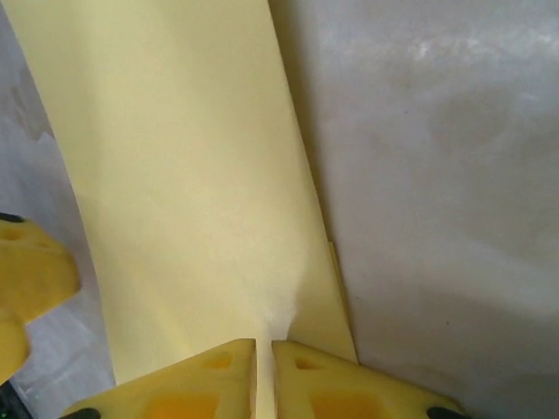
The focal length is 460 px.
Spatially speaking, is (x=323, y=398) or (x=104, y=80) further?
(x=104, y=80)

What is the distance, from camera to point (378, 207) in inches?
2.55

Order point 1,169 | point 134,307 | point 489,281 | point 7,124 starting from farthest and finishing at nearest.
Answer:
1. point 1,169
2. point 7,124
3. point 134,307
4. point 489,281

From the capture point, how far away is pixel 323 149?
0.225 ft

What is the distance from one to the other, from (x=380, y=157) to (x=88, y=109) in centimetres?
9.2

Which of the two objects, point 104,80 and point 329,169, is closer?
point 329,169

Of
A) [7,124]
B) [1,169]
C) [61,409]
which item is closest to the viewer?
[7,124]

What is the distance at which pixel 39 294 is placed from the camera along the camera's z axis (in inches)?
6.21

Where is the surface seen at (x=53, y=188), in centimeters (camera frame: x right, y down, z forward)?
(-8.5, -0.8, 16.6)

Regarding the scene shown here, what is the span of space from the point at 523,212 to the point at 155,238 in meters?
0.09

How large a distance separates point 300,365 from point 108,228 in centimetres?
8.2

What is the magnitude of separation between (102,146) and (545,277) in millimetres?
109

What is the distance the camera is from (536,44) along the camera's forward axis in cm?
4.5

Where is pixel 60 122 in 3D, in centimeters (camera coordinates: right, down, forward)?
(-6.8, -2.7, 13.8)

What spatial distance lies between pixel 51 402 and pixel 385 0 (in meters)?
0.36

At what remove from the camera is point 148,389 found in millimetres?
70

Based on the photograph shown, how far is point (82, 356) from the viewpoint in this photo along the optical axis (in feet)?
0.70

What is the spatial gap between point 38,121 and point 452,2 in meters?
0.15

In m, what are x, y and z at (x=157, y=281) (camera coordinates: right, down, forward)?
(-0.034, 0.020, 0.124)

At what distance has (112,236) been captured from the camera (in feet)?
0.45

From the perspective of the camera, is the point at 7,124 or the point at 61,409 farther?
the point at 61,409

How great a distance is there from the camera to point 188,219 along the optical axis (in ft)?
0.33

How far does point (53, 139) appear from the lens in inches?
5.93
